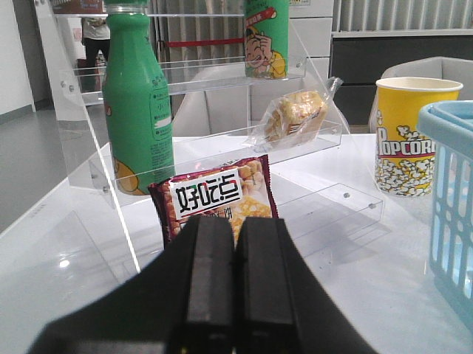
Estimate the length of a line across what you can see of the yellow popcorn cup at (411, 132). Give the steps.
True size ≈ 20.1 cm
Opposite edges: (401, 196), (421, 77)
Size in the image = √((421 - 401)² + (196 - 77)²) = 121 px
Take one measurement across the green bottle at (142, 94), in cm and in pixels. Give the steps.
True size ≈ 6.4 cm
Opposite edges: (103, 100), (168, 91)
Size in the image = √((168 - 103)² + (100 - 91)²) = 66 px
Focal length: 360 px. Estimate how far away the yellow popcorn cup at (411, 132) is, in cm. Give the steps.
Distance from the camera = focal length · true size / size in the image = 360 · 20.1 / 121 = 59.8 cm
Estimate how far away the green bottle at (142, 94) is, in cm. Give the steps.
Distance from the camera = focal length · true size / size in the image = 360 · 6.4 / 66 = 34.9 cm
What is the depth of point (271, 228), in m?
0.11
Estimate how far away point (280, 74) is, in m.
0.54
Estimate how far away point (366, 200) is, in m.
0.59
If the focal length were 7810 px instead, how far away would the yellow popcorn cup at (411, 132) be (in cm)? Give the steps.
Distance from the camera = focal length · true size / size in the image = 7810 · 20.1 / 121 = 1297.4 cm
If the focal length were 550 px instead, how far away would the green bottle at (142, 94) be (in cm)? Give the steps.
Distance from the camera = focal length · true size / size in the image = 550 · 6.4 / 66 = 53.3 cm
